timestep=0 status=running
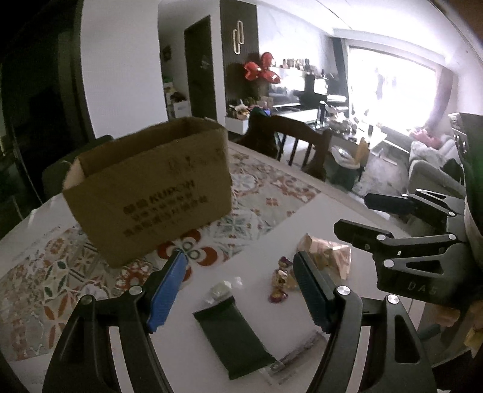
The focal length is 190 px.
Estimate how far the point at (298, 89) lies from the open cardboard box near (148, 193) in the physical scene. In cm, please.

I'd say 374.0 centimeters.

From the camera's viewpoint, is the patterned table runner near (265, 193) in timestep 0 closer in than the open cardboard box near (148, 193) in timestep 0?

no

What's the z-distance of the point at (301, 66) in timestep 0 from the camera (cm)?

I'd estimate 266.3 centimeters.

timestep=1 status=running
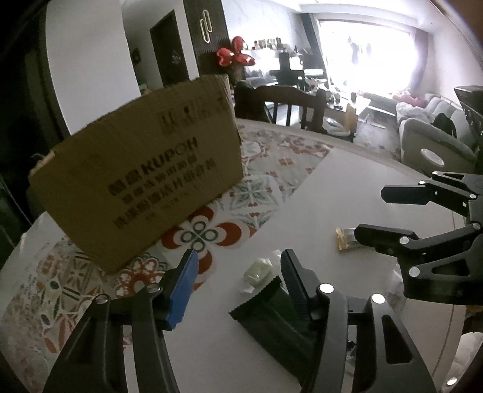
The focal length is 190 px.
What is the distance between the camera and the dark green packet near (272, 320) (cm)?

Its depth is about 12.2 centimeters.

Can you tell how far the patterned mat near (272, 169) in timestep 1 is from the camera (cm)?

Roughly 28.1 centimeters.

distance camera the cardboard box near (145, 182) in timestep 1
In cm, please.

Depth: 16.4 centimeters.

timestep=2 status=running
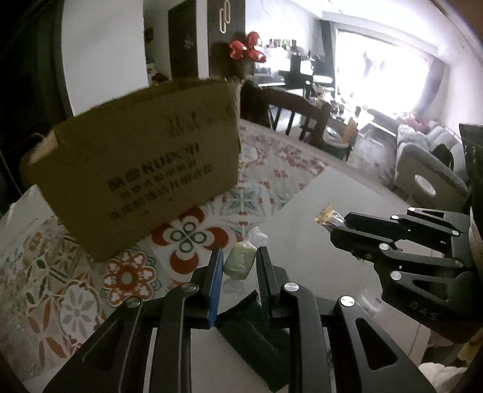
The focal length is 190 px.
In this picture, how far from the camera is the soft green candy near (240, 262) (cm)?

Looks like 12.8 centimeters.

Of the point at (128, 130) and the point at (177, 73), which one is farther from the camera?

Farther: the point at (177, 73)

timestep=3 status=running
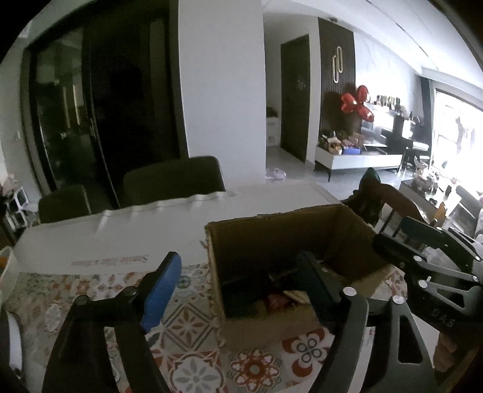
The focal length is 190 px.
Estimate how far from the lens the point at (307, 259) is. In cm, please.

Maybe 10.5 centimeters.

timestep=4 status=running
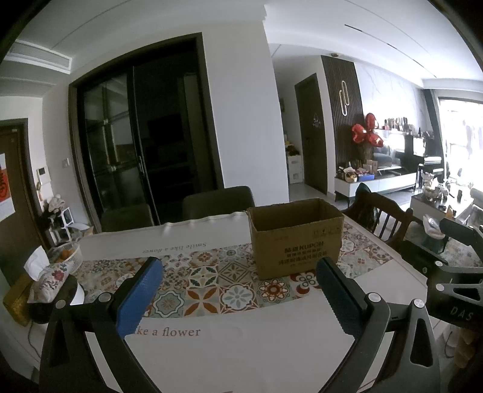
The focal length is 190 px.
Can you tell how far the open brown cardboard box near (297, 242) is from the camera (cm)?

Maybe 41.6 centimeters.

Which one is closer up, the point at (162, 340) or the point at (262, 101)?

The point at (162, 340) sits closer.

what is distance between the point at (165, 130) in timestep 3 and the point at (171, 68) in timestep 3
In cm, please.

roughly 48.6 centimeters

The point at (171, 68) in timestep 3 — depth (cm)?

About 91.0 centimeters.

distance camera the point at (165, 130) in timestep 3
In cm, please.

126.4 centimeters, roughly.

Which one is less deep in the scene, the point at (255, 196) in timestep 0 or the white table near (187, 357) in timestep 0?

Looks like the white table near (187, 357) in timestep 0.

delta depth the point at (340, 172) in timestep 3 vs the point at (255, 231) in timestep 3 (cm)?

By about 198.8 centimeters.

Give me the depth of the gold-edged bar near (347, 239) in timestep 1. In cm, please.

Roughly 16.3 centimeters from the viewpoint.

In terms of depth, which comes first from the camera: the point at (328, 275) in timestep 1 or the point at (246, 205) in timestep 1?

The point at (328, 275) in timestep 1 is the nearer one.

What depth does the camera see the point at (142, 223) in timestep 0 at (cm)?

Roughly 22.7 centimeters from the viewpoint.

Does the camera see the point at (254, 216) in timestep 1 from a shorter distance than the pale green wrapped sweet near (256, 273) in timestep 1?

no

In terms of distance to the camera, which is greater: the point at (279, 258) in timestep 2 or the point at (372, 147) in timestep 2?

The point at (372, 147) in timestep 2 is further away.

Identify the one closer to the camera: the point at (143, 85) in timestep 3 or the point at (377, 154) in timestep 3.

The point at (143, 85) in timestep 3 is nearer the lens.

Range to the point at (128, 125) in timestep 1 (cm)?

I'd say 12.7 centimeters.

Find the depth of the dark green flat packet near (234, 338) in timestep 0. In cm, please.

Somewhere near 15.9 centimeters.

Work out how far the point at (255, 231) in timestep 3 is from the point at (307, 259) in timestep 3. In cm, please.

I get 16.9 centimeters.

